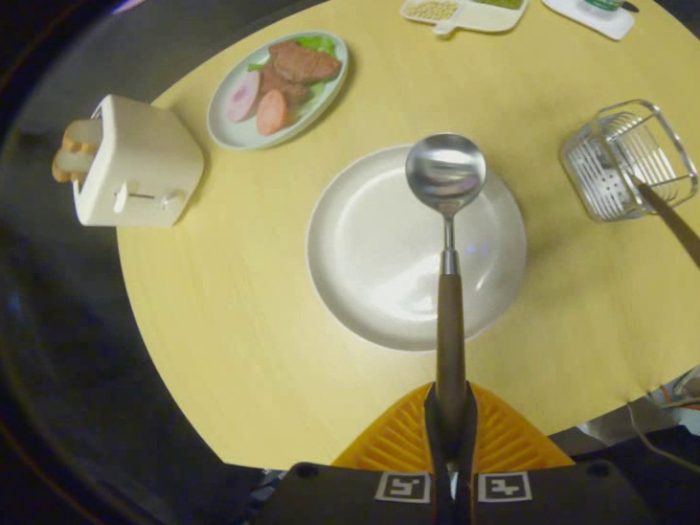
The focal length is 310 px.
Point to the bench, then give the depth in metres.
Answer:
(237, 334), 0.378 metres

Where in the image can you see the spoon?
(447,229)

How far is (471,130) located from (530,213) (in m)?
0.116

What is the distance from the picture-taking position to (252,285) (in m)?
0.365

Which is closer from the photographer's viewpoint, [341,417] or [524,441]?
[524,441]

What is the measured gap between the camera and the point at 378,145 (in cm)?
31.0

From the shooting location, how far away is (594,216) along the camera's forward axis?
22.6 centimetres

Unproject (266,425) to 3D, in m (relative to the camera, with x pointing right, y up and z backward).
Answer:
(-0.138, -0.252, -0.379)

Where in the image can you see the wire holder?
[628, 160]

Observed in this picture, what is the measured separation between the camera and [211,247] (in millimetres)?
388

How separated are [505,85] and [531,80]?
3.5cm

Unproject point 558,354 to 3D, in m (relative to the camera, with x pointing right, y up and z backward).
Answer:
(0.202, -0.109, -0.250)

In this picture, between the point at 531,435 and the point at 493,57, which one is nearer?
the point at 531,435

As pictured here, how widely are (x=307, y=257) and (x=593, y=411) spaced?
361mm

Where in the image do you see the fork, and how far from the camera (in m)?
(670, 221), 0.125 m

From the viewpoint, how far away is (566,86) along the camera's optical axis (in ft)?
0.783

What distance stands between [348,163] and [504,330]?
0.835 feet

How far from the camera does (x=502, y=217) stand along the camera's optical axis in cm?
25.6

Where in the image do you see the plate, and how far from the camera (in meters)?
(372, 258), 0.307 meters

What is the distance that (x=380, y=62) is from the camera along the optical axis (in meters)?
0.312

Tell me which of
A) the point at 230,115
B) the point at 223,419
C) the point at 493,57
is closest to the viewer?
the point at 493,57

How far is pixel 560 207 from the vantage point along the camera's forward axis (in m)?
0.248
